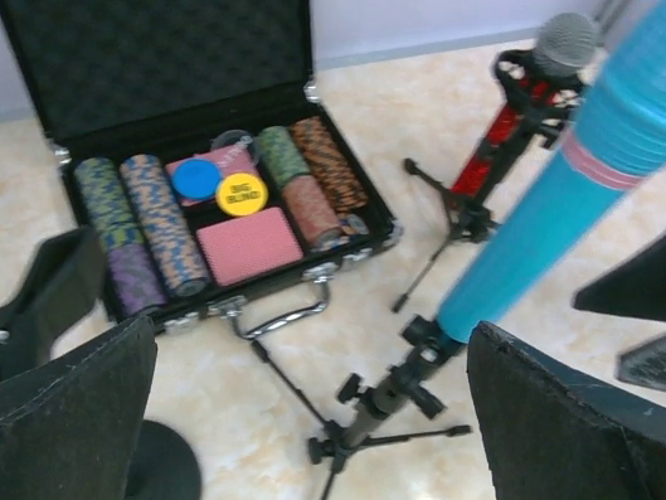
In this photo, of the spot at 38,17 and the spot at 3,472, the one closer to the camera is the spot at 3,472.
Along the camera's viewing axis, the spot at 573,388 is 97 millimeters out.
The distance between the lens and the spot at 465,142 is 696 millimeters.
